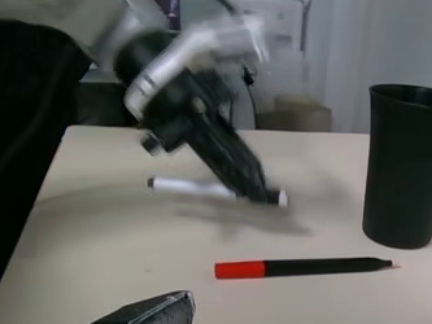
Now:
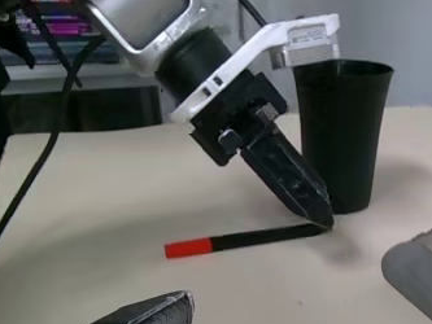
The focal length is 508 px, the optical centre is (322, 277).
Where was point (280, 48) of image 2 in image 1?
moved
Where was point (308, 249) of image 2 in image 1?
[366, 287]
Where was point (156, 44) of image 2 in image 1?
moved
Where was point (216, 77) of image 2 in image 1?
moved
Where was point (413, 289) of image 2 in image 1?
out of view
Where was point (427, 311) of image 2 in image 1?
out of view
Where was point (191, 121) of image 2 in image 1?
moved
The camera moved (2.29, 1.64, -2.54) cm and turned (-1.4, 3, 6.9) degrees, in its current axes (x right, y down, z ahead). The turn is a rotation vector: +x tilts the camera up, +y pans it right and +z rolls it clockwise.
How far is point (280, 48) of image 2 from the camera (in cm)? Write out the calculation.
In image 1: it moved, so can't triangulate
Depth ≈ 31.2 cm
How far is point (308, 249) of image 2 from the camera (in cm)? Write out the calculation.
In image 1: (366, 287)
Lens distortion: small
Corrected for the turn = (366, 287) rotated by (1.4, -3, -6.9) degrees = (339, 271)
Parallax in x = 339 - 308 = 31 px
Pixels from centre = 339 - 322 = 17 px
Depth = (focal length · move right - pixels from centre · move ahead) / parallax = (508 · 2.29 - 17 · (-2.54)) / 31 = (1163.32 - (-43.18)) / 31 = 1206.5 / 31 = 38.9 cm
